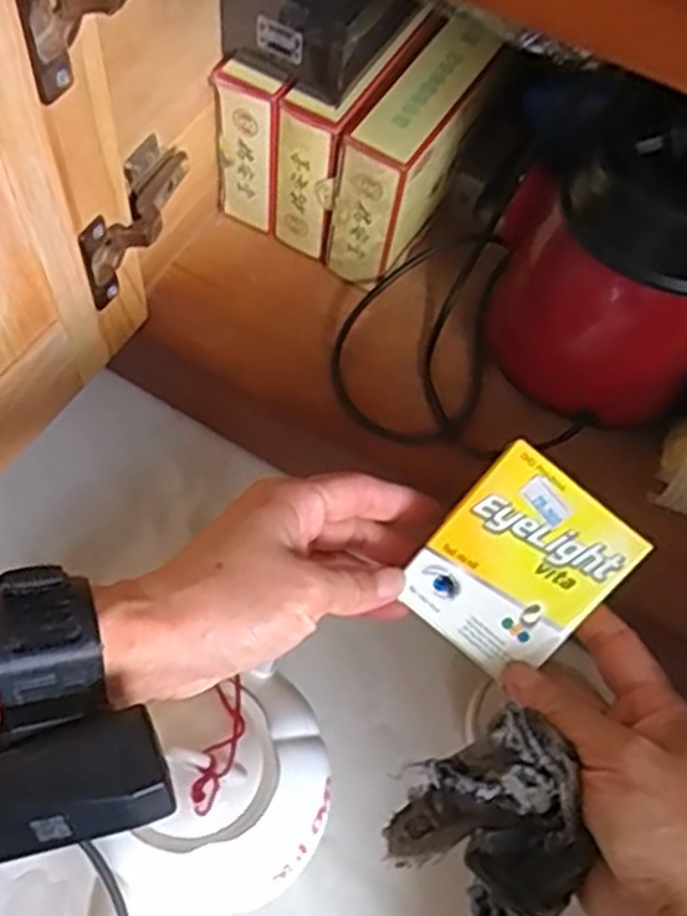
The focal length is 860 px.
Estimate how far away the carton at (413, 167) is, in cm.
52.1
